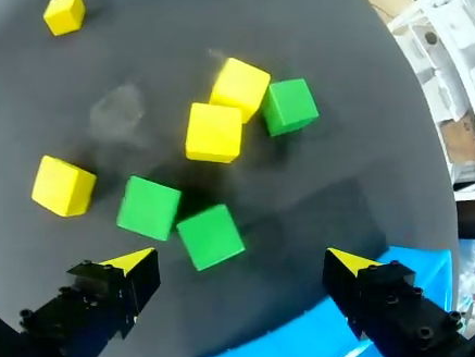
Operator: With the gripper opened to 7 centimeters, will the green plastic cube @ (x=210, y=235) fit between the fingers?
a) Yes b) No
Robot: a
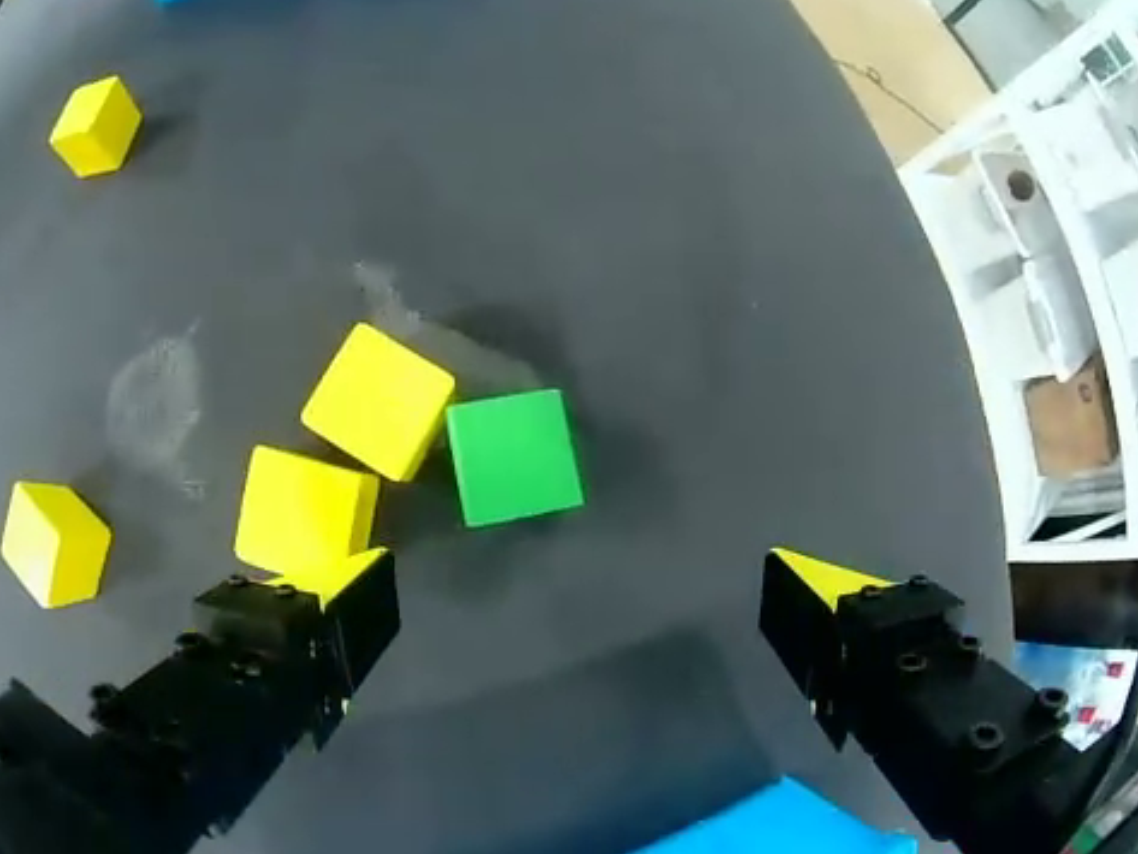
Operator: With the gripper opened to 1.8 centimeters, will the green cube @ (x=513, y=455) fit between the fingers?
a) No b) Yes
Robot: a
